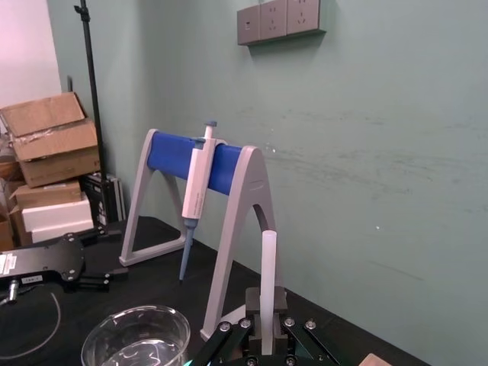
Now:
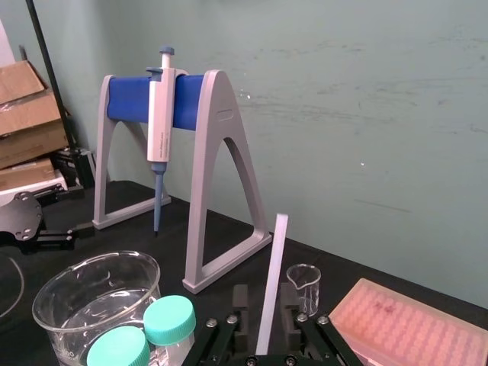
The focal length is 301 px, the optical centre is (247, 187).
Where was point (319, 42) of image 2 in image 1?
[344, 112]
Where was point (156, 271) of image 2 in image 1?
[187, 331]
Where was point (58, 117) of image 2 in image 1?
[93, 144]
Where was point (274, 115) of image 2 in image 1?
[297, 170]
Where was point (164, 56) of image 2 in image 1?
[208, 127]
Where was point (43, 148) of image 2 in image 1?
[74, 171]
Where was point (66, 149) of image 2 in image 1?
[95, 174]
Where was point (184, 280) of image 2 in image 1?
[201, 331]
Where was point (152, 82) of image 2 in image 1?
[194, 149]
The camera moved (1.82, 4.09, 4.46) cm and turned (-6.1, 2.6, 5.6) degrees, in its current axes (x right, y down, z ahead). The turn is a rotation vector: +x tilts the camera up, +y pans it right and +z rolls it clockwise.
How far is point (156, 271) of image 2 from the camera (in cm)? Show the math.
In image 1: (187, 331)
Lens distortion: small
With the camera's turn undone = (187, 331) rotated by (6.1, -2.6, -5.6) degrees = (188, 300)
Parallax in x = 188 − 156 = 32 px
Pixels from centre = 188 − 247 = -59 px
Depth = (focal length × move right − pixels from centre × move ahead) / parallax = (301 × 1.82 − (-59) × 4.46) / 32 = (547.82 − (-263.14)) / 32 = 810.96 / 32 = 25.3 cm
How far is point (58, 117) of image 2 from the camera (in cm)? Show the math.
In image 1: (93, 144)
Lens distortion: small
With the camera's turn undone = (93, 144) rotated by (6.1, -2.6, -5.6) degrees = (67, 126)
Parallax in x = 67 − 58 = 9 px, too small to triangulate
Estimated depth ≈ 151.8 cm
